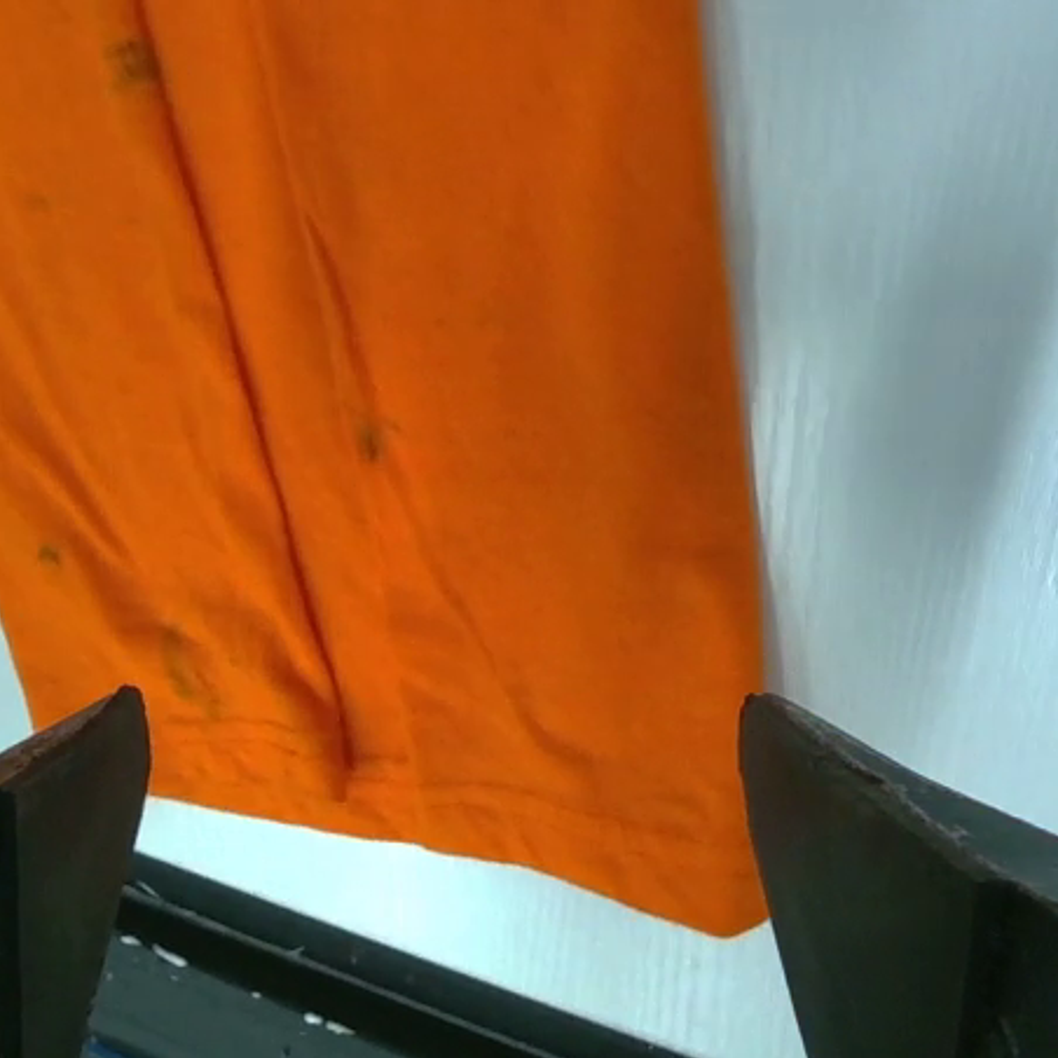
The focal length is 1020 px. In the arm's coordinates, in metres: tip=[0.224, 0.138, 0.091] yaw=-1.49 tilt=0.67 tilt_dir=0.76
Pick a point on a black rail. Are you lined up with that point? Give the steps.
Black rail: pixel (228, 1010)
Where the gripper would land if it went straight down: (613, 545)
Offset right in the picture ≈ -0.127 m
Offset up in the picture ≈ -0.188 m
Picture right, in the arm's axes = (cos(yaw), sin(yaw)) = (cos(-1.49), sin(-1.49)) = (0.081, -0.997)
Picture up, in the arm's axes = (-sin(yaw), cos(yaw)) = (0.997, 0.081)
Move = offset right × picture right + offset up × picture up = -0.127 × (0.081, -0.997) + (-0.188) × (0.997, 0.081) = (-0.198, 0.111) m
Target = tip + move = (0.224, 0.138) + (-0.198, 0.111) = (0.026, 0.249) m
Length of the move = √((-0.198)² + 0.111²) = 0.227 m
Lined up (within 0.02 m)? 0.227 ≥ 0.02, so no
